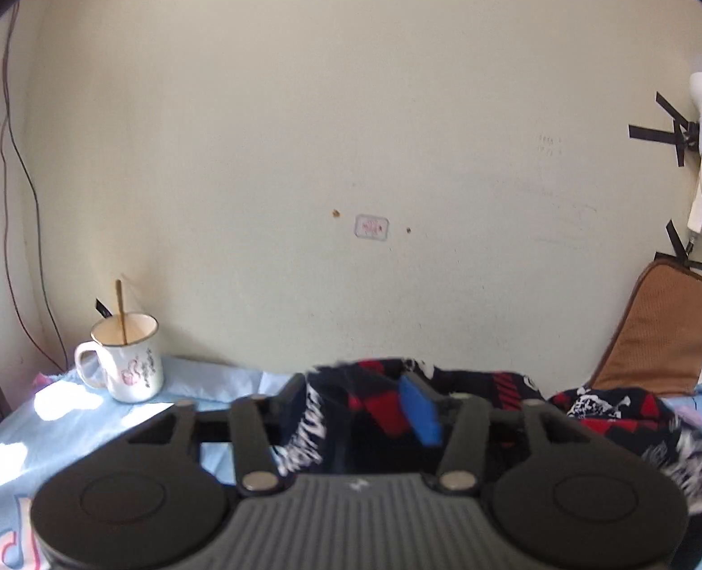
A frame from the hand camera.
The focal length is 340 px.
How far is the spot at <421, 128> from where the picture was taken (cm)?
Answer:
31.2 cm
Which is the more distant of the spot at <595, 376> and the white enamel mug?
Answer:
The spot at <595, 376>
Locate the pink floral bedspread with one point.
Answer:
I don't see a pink floral bedspread.
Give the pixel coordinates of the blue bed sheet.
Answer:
<207, 389>
